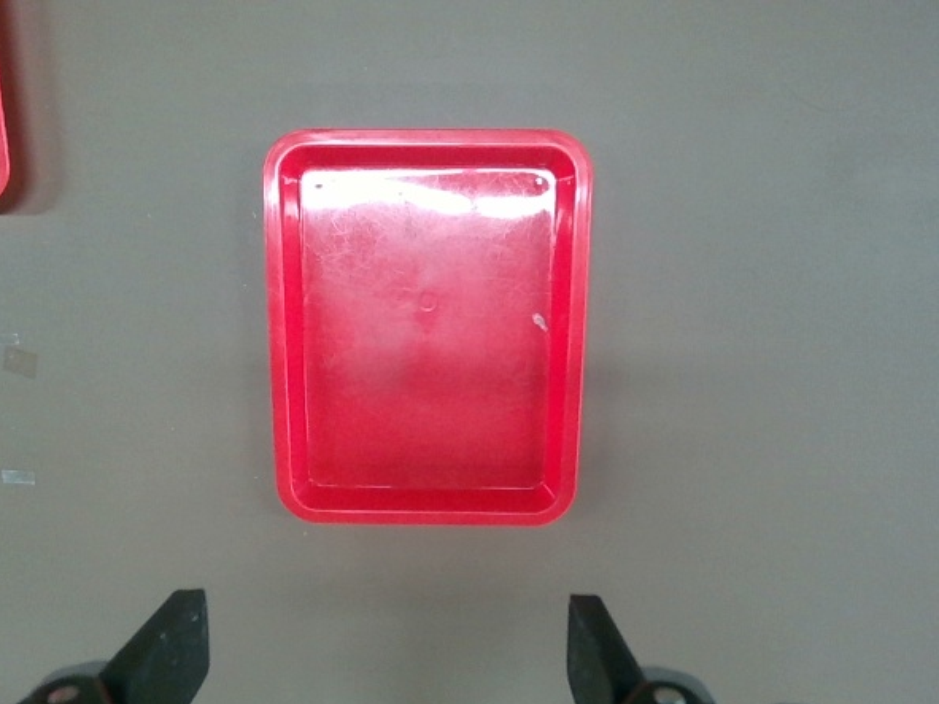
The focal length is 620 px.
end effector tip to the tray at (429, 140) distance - 40.9 cm
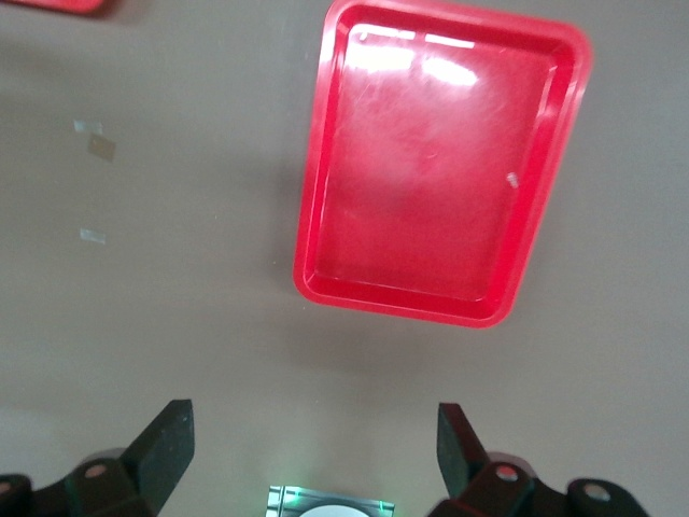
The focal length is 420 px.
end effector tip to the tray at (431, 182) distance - 36.0 cm
